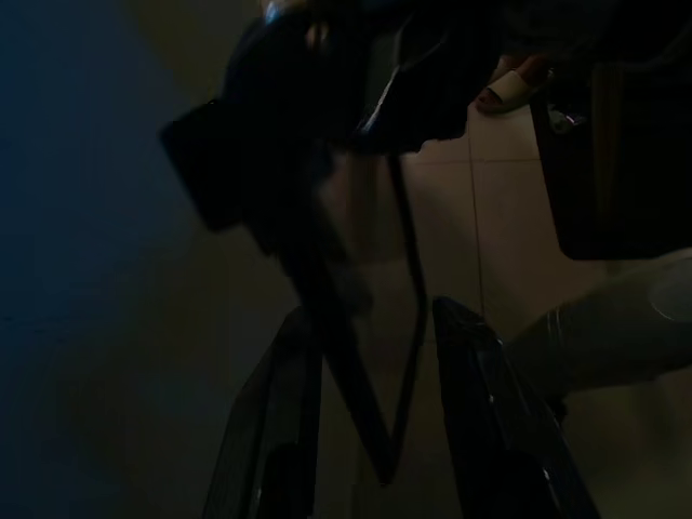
- How much extra distance from the camera does pixel (558, 344) have compared with pixel (498, 388)? Report lengths in millimeters. Answer in a sentence.
- Along the optical axis, pixel (558, 344) is offset behind pixel (498, 388) by 415 mm.
- i need the depth for pixel (477, 376)
Report lengths in millimeters. Answer in a sentence.
- The camera is separated from pixel (477, 376) by 78 mm.
- Need depth of pixel (442, 338) from the camera. Report lengths in millimeters. Answer in a sentence.
- Pixel (442, 338) sits 96 mm from the camera.
- Determine whether pixel (642, 321) is positioned farther from the camera than pixel (543, 411). Write 1 for yes and 0 for no.
- 1
- camera to pixel (266, 429) distance pls
Report lengths in millimeters. Answer in a sentence.
- The z-distance from the camera to pixel (266, 429) is 71 mm.
- How far from pixel (543, 411) is pixel (642, 321)? Report lengths in millimeters. Answer in a sentence.
- The 3D distance between pixel (642, 321) and pixel (543, 411) comes to 404 mm.
